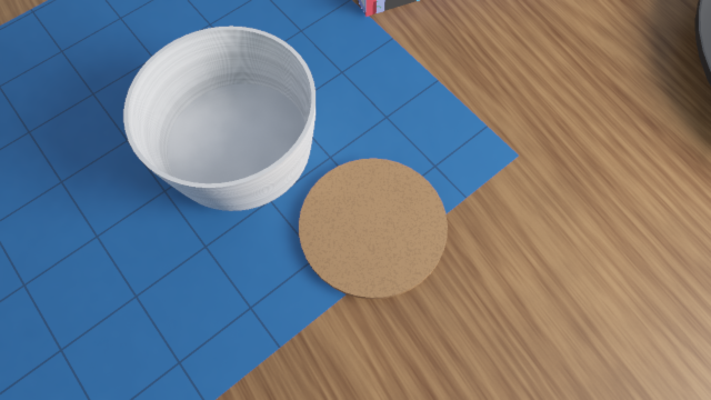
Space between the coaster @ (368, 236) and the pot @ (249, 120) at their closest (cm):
1.2
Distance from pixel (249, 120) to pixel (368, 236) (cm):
11.5
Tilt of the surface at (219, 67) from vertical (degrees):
9
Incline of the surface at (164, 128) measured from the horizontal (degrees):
79
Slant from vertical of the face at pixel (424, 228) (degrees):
90
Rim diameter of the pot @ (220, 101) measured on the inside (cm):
10.7
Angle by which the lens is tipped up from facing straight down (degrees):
24
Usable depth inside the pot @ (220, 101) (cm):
4.7
